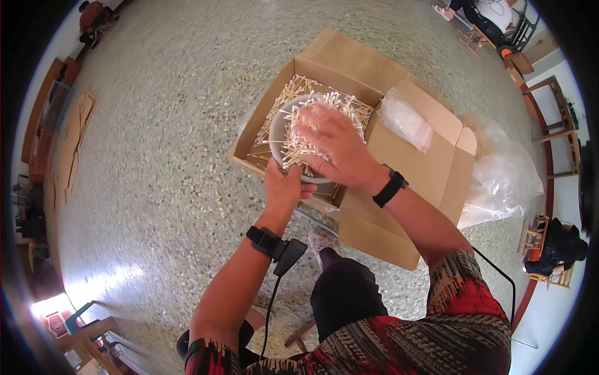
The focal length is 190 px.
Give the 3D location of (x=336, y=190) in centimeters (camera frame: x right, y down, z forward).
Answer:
(8.7, 0.4, 49.1)

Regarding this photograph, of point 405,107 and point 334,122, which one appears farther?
point 405,107

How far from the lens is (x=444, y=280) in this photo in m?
0.200

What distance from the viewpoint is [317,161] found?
310mm

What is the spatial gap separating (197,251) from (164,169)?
1.348 feet

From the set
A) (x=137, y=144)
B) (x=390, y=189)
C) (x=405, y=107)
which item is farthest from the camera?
(x=137, y=144)

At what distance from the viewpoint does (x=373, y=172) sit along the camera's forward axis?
301mm

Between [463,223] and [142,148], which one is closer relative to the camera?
[463,223]

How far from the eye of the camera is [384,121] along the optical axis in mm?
405

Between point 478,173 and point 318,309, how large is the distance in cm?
56.9

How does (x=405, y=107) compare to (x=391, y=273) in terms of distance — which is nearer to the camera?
(x=405, y=107)

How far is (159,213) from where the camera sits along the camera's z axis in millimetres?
722

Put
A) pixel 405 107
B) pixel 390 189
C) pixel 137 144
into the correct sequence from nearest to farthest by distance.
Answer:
pixel 390 189, pixel 405 107, pixel 137 144

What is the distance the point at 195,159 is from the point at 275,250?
65.8 centimetres

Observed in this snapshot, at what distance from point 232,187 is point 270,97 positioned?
418 millimetres

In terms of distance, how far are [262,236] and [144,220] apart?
856 millimetres

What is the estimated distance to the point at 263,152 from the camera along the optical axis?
490 mm

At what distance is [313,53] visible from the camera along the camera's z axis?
1.700 ft

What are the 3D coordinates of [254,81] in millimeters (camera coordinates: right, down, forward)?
(-228, -505, 777)

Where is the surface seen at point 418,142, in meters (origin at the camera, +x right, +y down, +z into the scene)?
(0.285, -0.116, 0.404)

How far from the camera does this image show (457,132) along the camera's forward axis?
1.312ft

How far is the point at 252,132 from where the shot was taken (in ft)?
1.518

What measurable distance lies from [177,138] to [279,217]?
77.2 cm
